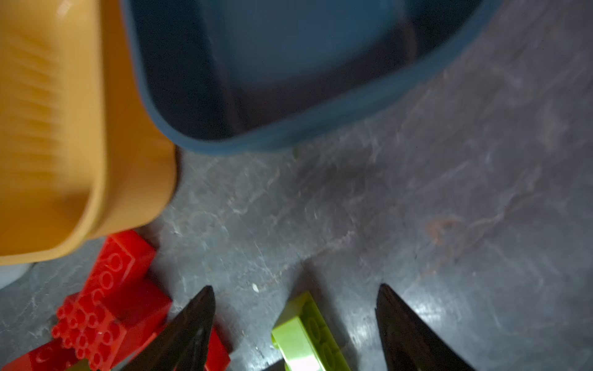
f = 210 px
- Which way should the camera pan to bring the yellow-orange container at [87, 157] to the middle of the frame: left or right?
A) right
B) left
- B)
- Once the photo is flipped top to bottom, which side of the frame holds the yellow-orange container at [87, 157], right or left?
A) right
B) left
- B)
